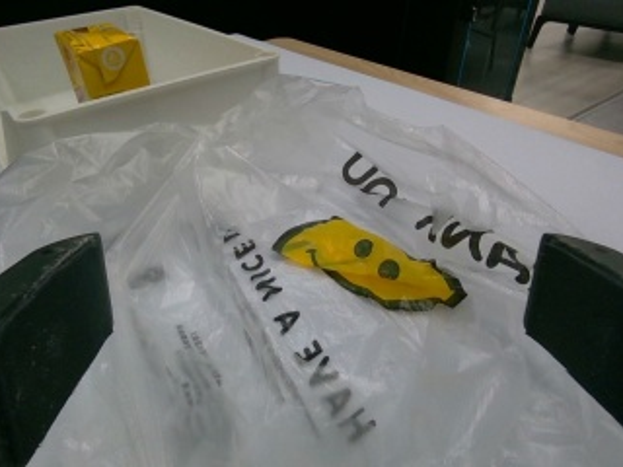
From the viewpoint of this photo, point (125, 333) is 20.5 cm away.
Seen from the camera, point (109, 32) lies at a depth of 27.1 cm.
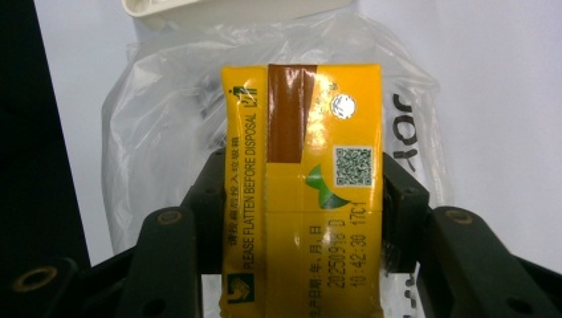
From the viewpoint of this photo, point (513, 111) is 25.8 cm away.
Seen from the camera, point (21, 61) lies at a depth of 37.3 cm.
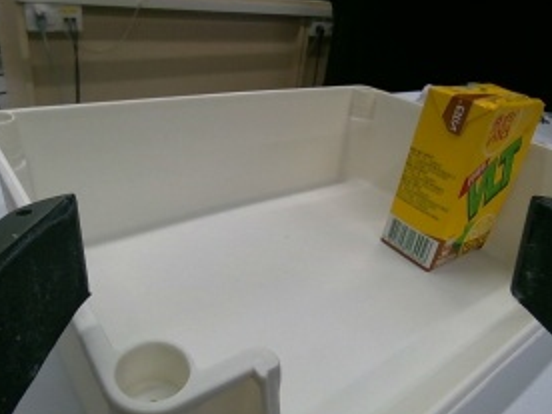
From the viewpoint of this photo, point (211, 167) is 29.6 cm away.
Seen from the camera, point (321, 237) lies at a depth of 30.0 cm.
